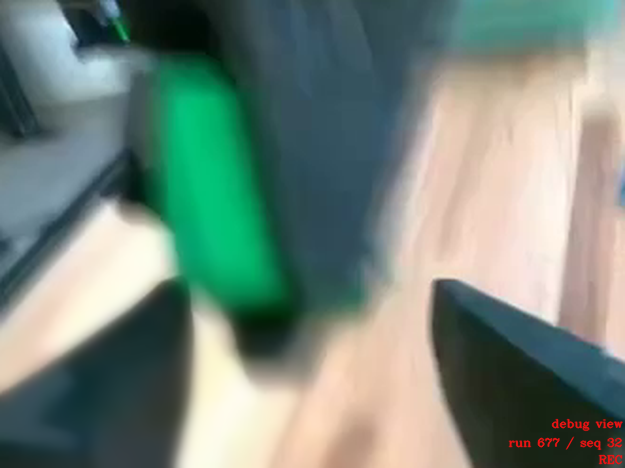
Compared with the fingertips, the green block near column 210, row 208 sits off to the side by 1.8 centimeters left.
